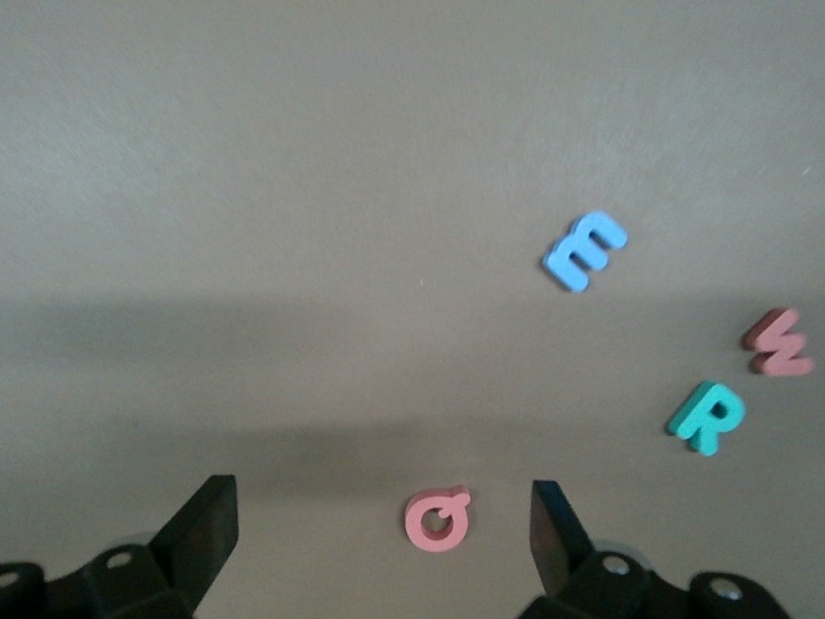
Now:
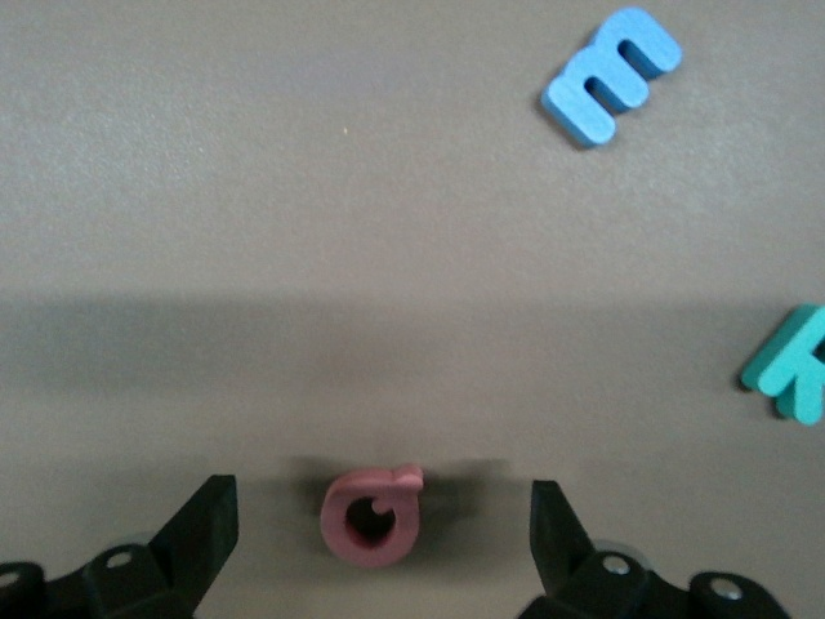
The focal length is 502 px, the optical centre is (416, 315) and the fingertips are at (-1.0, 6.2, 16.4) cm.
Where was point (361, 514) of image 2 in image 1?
[431, 518]
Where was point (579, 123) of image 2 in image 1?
[566, 277]
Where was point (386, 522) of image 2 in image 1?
[446, 523]
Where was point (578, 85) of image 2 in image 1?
[565, 257]
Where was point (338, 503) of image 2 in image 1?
[417, 510]
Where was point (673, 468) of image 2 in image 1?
[627, 484]
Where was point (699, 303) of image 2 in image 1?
[640, 381]
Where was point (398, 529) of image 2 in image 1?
[455, 528]
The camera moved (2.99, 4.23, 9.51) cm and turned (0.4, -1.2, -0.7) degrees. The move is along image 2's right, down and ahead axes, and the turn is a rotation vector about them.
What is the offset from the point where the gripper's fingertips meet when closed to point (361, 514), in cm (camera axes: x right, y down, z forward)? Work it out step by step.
Match in image 1: (431, 518)
Lens distortion: small
Corrected for the turn = (431, 518) rotated by (-0.4, 1.2, 0.7) degrees = (439, 522)
Disparity in x = 439 - 361 = 78 px
Pixels from centre = 439 - 416 = 23 px
Depth = (focal length * move right - pixels from centre * move ahead) / disparity = (502 * 2.99 - 23 * 9.51) / 78 = (1500.98 - 218.73) / 78 = 1282.25 / 78 = 16.4 cm
Right of the camera = (x - centre x) * depth / focal length = (361 - 416) * 16.4 / 502 = -1.8 cm
Down from the camera = (y - centre y) * depth / focal length = (514 - 315) * 16.4 / 502 = 6.5 cm
Offset = (right, down, depth) - fingertips = (-1.8, 6.5, 16.4) - (-1.0, 6.2, 16.4) = (-0.8, 0.3, 0.0) cm
Between the fingers? yes
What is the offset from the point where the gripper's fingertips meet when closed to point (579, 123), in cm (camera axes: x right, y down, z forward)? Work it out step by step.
Match in image 1: (566, 277)
Lens distortion: small
Corrected for the turn = (566, 277) rotated by (-0.4, 1.2, 0.7) degrees = (578, 282)
Disparity in y = 282 - 123 = 159 px
Pixels from centre = 282 - 315 = -33 px
Depth = (focal length * move down - pixels from centre * move ahead) / disparity = (502 * 4.23 - (-33) * 9.51) / 159 = (2123.46 - (-313.83)) / 159 = 2437.29 / 159 = 15.3 cm
Right of the camera = (x - centre x) * depth / focal length = (579 - 416) * 15.3 / 502 = 5.0 cm
Down from the camera = (y - centre y) * depth / focal length = (123 - 315) * 15.3 / 502 = -5.9 cm
Offset = (right, down, depth) - fingertips = (5.0, -5.9, 15.3) - (-1.0, 6.2, 16.4) = (6.0, -12.1, -1.1) cm
Between the fingers? no
